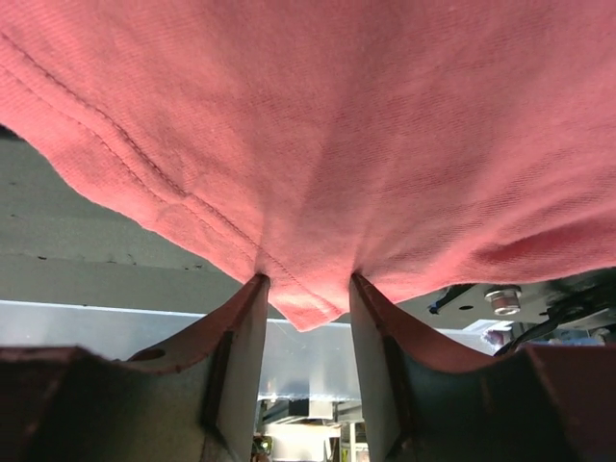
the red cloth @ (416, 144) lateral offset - 27 mm to the right
